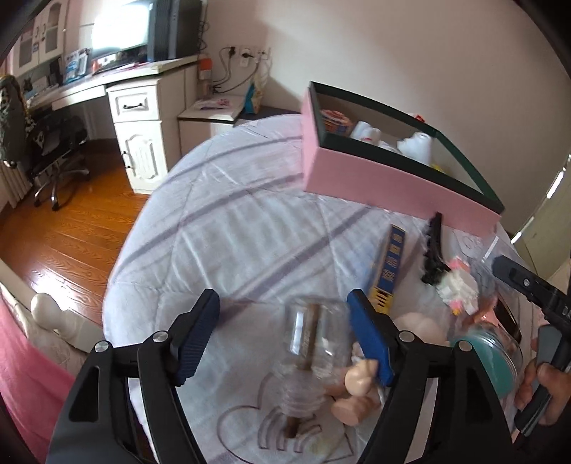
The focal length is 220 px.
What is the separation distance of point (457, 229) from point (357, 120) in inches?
10.01

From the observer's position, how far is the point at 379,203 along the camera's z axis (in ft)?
0.646

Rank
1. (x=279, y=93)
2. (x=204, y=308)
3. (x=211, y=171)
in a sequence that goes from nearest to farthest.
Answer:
(x=204, y=308), (x=211, y=171), (x=279, y=93)

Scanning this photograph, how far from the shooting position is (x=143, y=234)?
133 mm

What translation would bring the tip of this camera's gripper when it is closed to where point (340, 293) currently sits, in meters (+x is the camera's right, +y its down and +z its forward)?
(0.039, 0.002, 0.002)

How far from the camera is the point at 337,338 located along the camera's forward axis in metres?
0.107

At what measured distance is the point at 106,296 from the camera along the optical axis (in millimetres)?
108

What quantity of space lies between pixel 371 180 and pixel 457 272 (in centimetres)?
11.1

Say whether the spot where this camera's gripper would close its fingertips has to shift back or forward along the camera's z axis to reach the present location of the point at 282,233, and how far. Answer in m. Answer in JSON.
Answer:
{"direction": "forward", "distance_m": 0.023}

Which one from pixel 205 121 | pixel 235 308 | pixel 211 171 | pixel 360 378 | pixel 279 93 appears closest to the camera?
pixel 360 378

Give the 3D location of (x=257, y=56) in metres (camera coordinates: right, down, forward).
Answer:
(-0.130, -1.025, 0.952)

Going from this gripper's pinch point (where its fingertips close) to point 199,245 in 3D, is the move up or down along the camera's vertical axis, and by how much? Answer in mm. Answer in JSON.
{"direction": "up", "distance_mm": 28}

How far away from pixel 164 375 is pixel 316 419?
7.9cm

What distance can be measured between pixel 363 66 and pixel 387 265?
1355mm

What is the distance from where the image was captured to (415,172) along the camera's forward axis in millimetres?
167

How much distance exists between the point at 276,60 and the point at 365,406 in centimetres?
140.4

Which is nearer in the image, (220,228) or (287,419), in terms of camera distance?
(287,419)

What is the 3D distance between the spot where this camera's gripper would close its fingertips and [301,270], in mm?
20

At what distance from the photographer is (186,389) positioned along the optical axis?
81 mm

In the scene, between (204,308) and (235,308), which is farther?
(235,308)

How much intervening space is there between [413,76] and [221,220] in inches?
59.38

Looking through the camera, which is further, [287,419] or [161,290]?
[161,290]

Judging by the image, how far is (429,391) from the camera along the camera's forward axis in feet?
0.297

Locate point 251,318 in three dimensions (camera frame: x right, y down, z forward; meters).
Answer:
(-0.015, 0.045, 0.112)

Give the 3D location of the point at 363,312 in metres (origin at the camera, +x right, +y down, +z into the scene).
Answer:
(0.038, 0.035, 0.092)

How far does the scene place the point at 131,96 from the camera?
0.649 m

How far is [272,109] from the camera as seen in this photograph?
3.799ft
